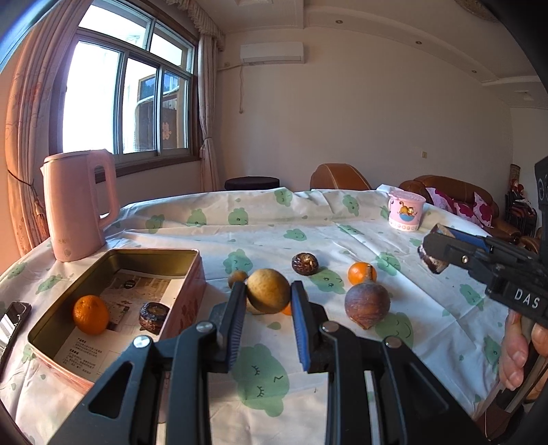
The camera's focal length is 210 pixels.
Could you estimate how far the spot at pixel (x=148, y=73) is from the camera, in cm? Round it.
Estimated at 122 centimeters.
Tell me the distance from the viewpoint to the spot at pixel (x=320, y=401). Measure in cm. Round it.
About 11 centimeters from the camera.
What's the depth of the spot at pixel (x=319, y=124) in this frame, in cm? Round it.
Roughly 224 centimeters.
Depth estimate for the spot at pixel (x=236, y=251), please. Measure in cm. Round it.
34 centimeters.
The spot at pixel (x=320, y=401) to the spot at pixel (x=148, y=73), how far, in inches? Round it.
The distance is about 87 inches.
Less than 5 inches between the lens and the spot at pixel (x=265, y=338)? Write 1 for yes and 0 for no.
0
